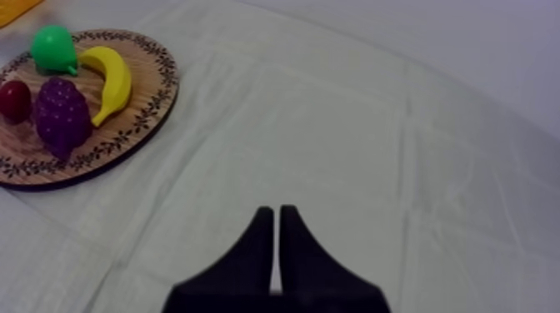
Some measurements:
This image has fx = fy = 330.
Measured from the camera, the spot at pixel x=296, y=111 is 41 cm away.
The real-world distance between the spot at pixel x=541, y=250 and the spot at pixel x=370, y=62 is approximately 42 cm.
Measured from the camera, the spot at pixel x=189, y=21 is 51 cm away.
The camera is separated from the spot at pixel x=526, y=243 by 35 cm.
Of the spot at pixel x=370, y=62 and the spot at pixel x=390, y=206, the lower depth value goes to the spot at pixel x=390, y=206.
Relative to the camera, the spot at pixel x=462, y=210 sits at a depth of 36 cm.
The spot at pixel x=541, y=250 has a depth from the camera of 34 cm.
